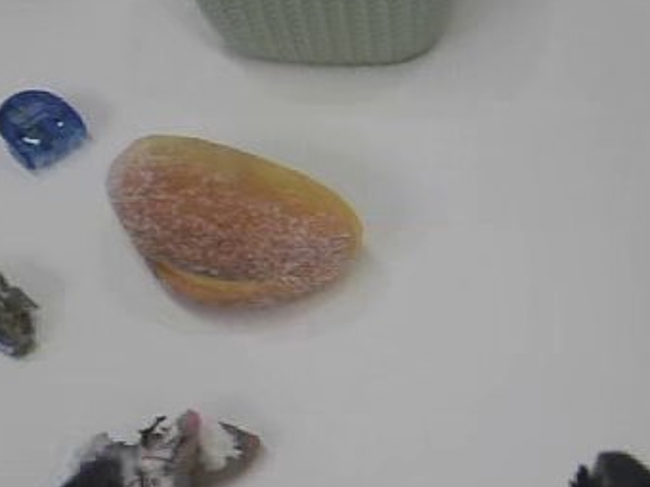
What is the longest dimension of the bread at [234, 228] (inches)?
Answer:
4.1 in
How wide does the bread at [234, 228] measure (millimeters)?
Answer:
66 mm
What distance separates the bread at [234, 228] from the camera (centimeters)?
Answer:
37.5 cm
